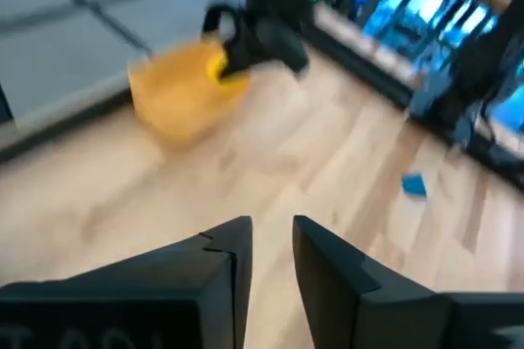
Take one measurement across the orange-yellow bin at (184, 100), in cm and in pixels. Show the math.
Physical size: about 13.0 cm
Edge pixels: (143, 120), (224, 54)
Apparent size = sqrt((224 - 143)^2 + (120 - 54)^2) = 104 px
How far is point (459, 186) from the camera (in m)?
0.527
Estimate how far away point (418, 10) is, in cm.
246.0
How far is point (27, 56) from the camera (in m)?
1.538
